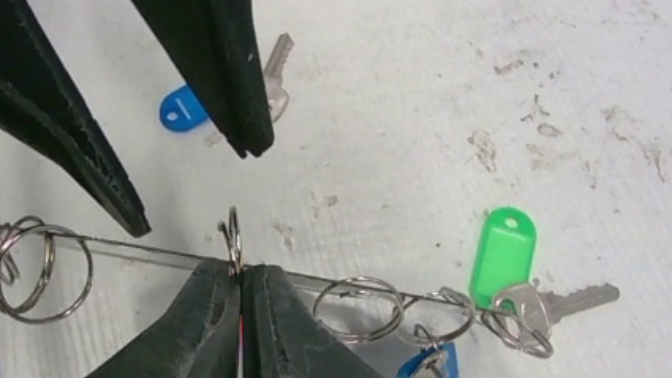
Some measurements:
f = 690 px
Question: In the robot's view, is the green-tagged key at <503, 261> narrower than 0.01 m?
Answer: No

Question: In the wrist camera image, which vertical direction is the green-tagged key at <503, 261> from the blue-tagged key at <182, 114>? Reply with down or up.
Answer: Down

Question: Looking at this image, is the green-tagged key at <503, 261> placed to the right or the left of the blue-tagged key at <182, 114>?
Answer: Right

